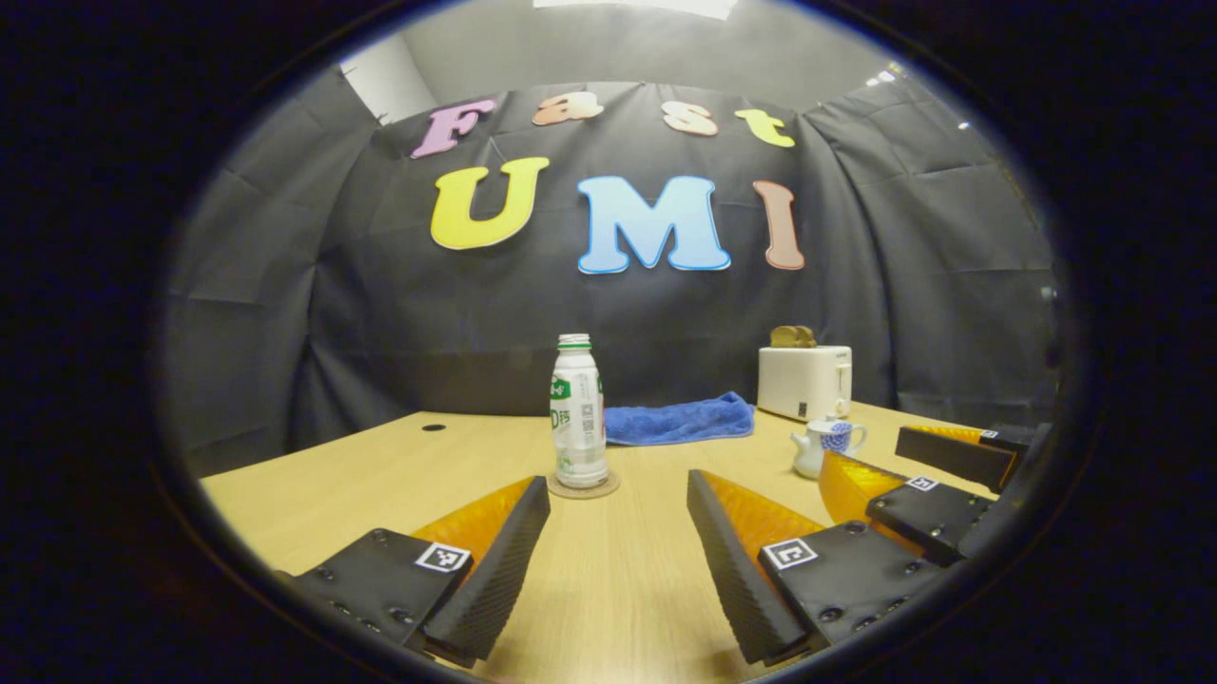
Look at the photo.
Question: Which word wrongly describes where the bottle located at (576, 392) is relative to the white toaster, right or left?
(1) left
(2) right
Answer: 2

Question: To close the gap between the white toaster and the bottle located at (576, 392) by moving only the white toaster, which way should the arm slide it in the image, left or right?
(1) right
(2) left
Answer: 2

